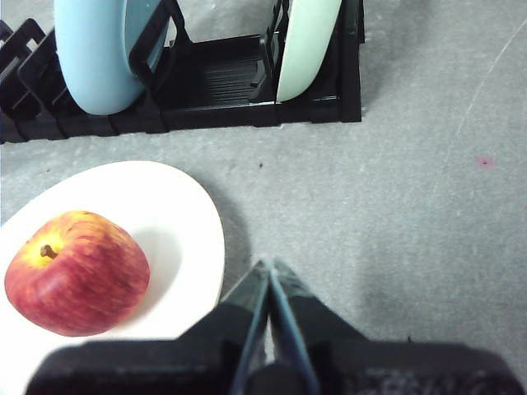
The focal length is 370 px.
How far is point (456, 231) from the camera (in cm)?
22.9
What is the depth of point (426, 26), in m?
0.35
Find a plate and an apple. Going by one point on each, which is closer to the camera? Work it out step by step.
Plate: pixel (185, 223), depth ≈ 27.3 cm
Apple: pixel (76, 274), depth ≈ 19.9 cm
Depths: 19.9 < 27.3
Closer: apple
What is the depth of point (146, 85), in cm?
32.0
